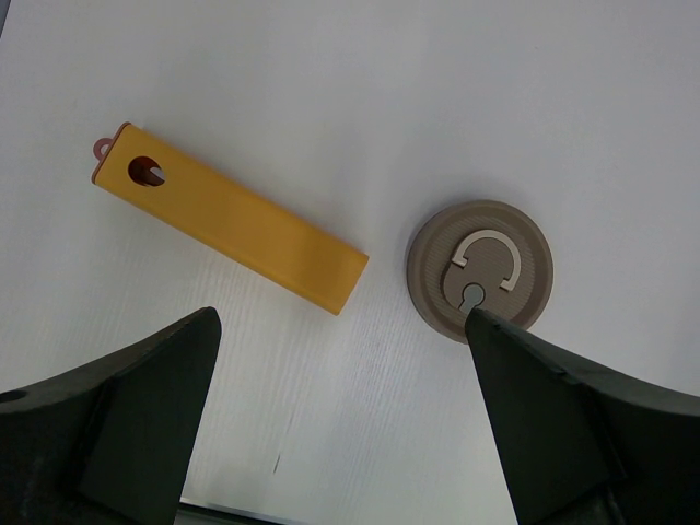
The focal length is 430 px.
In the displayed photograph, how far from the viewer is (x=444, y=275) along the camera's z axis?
0.33m

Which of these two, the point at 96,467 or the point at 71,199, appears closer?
the point at 96,467

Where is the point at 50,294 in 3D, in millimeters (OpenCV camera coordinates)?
(-225, 21, 315)

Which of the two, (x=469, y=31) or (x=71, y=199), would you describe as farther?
(x=469, y=31)

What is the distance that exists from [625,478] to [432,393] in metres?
0.29

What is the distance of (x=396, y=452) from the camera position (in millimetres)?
344

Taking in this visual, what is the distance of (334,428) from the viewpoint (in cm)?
33.8

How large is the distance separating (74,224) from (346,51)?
0.25 meters

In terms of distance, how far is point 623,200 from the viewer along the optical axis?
362 millimetres

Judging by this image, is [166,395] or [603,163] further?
[603,163]

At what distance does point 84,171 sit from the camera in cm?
31.7

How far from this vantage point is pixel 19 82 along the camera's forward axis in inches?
12.26

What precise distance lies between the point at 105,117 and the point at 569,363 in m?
0.35

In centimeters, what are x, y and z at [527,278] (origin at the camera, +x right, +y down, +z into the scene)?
(14.1, 1.0, 34.1)

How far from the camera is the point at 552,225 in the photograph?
1.166 ft

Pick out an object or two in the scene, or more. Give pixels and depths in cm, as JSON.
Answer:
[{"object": "lid", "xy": [479, 271], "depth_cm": 33.2}, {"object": "block", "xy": [229, 219], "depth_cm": 30.4}]

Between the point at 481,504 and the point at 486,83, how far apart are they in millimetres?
348

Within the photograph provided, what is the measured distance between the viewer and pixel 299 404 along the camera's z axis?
33.5cm
